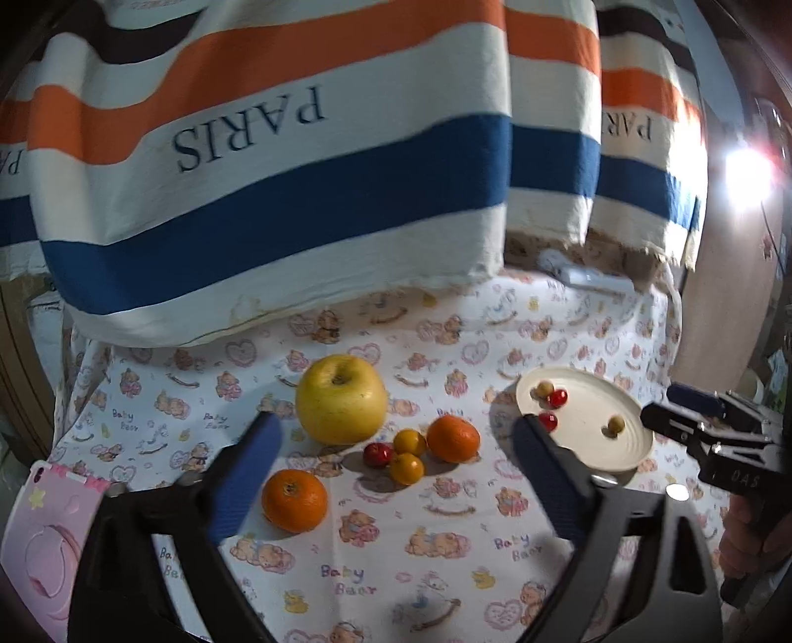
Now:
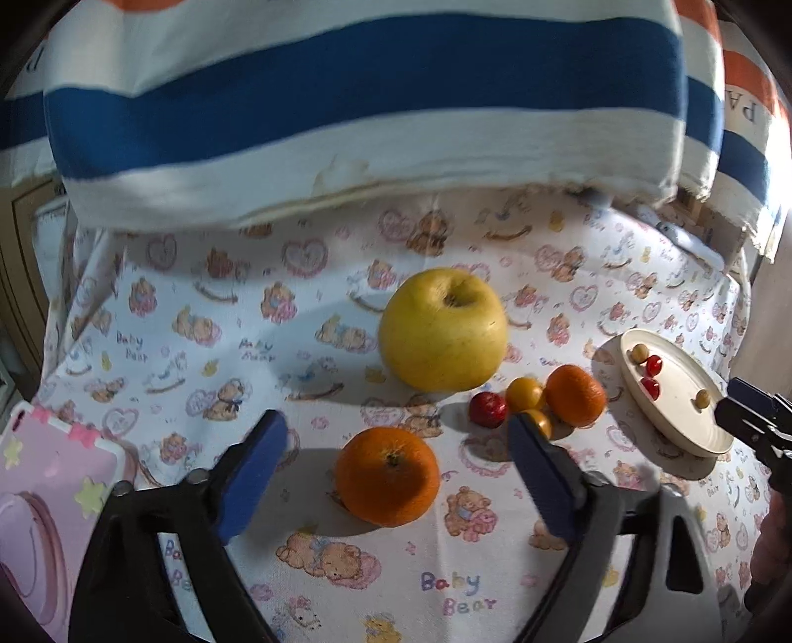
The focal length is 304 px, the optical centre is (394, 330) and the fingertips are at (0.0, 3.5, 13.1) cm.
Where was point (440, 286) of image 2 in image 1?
[329, 371]
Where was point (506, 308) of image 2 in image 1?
[402, 374]
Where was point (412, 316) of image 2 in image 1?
[306, 395]
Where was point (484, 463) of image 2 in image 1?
[373, 493]
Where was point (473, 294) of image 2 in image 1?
[352, 373]
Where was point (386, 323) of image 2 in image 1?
[297, 399]
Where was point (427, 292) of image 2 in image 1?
[318, 376]
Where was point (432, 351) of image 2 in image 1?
[321, 418]
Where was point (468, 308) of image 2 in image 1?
[345, 385]
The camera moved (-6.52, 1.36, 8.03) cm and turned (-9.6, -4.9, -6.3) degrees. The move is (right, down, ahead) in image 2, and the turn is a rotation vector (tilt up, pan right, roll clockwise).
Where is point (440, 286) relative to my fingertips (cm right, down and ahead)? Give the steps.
Match in image 1: (329, 371)
Lens distortion: small
Without the rotation = (329, 371) rotated by (9.6, 4.9, 6.3) degrees = (355, 314)
Shift in x = 355 − 440 = -85 px
Pixels from centre = 355 − 394 = -39 px
Depth = (focal length × move right − pixels from centre × move ahead) / shift = (304 × (-6.52) − (-39) × 8.03) / (-85) = (-1982.08 − (-313.17)) / (-85) = -1668.91 / (-85) = 19.6 cm
Right of the camera = (x − centre x) × depth / focal length = (440 − 394) × 19.6 / 304 = 3.0 cm
Down from the camera = (y − centre y) × depth / focal length = (286 − 330) × 19.6 / 304 = -2.8 cm
Offset = (right, down, depth) − fingertips = (3.0, -2.8, 19.6) − (0.0, 3.5, 13.1) = (3.0, -6.3, 6.5) cm
Would the fingertips close on that exact spot? no
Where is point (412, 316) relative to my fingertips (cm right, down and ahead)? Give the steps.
Match in image 1: (306, 395)
Lens distortion: small
Without the rotation = (306, 395) rotated by (9.6, 4.9, 6.3) degrees = (331, 334)
Shift in x = 331 − 412 = -81 px
Pixels from centre = 331 − 394 = -63 px
Depth = (focal length × move right − pixels from centre × move ahead) / shift = (304 × (-6.52) − (-63) × 8.03) / (-81) = (-1982.08 − (-505.89)) / (-81) = -1476.19 / (-81) = 18.2 cm
Right of the camera = (x − centre x) × depth / focal length = (412 − 394) × 18.2 / 304 = 1.1 cm
Down from the camera = (y − centre y) × depth / focal length = (316 − 330) × 18.2 / 304 = -0.8 cm
Offset = (right, down, depth) − fingertips = (1.1, -0.8, 18.2) − (0.0, 3.5, 13.1) = (1.1, -4.3, 5.1) cm
Would the fingertips close on that exact spot? no
